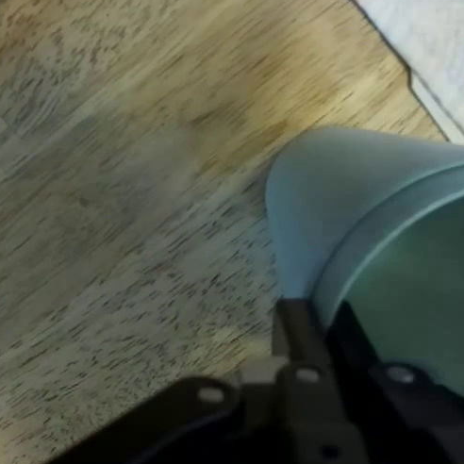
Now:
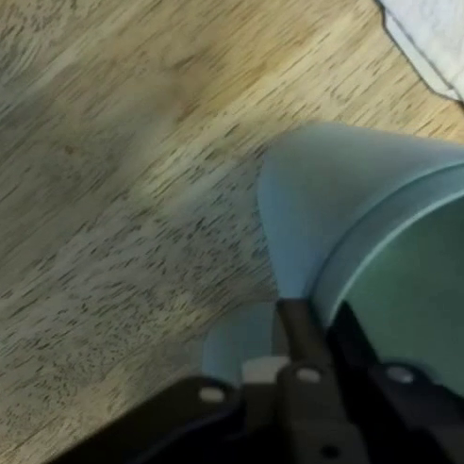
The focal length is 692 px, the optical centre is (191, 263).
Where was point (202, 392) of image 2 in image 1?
on the gripper
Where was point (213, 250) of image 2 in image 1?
[228, 307]
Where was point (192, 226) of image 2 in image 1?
[207, 282]
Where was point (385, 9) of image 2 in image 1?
[411, 70]
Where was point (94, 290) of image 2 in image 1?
[105, 343]
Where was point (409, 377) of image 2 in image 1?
on the gripper
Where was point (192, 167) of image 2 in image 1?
[209, 222]
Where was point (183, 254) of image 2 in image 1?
[197, 309]
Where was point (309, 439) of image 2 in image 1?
on the gripper
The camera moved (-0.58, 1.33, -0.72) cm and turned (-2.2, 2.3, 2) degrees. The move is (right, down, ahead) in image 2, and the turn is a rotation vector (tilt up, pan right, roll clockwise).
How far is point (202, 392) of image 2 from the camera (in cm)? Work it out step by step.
Match in image 1: it moves with the camera, so can't triangulate
Depth ≈ 12.0 cm
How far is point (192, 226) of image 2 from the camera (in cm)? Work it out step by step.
Match in image 1: (207, 282)
Lens distortion: small
Without the rotation = (207, 282) rotated by (2.2, -2.3, -2) degrees = (179, 255)
Parallax in y = 255 - 226 = 29 px
Pixels from centre = 255 - 263 = -8 px
Depth = (focal length * move down - pixels from centre * move ahead) / parallax = (692 * 1.33 - (-8) * (-0.72)) / 29 = (920.36 - 5.76) / 29 = 914.6 / 29 = 31.5 cm
